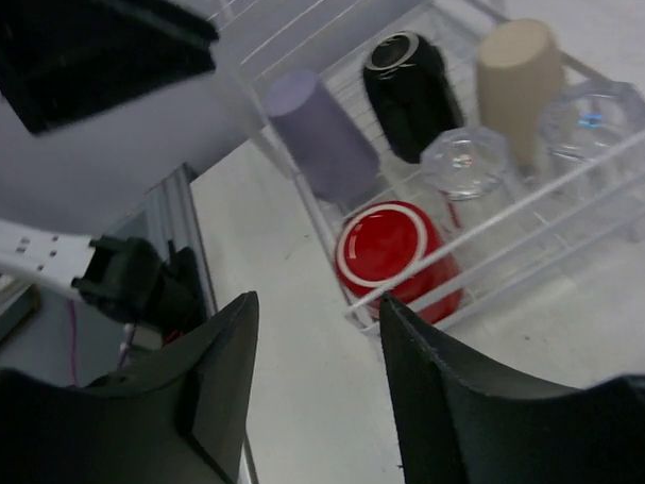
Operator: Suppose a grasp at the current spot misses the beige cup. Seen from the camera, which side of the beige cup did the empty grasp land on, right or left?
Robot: left
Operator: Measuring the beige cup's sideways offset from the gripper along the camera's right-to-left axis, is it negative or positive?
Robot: negative
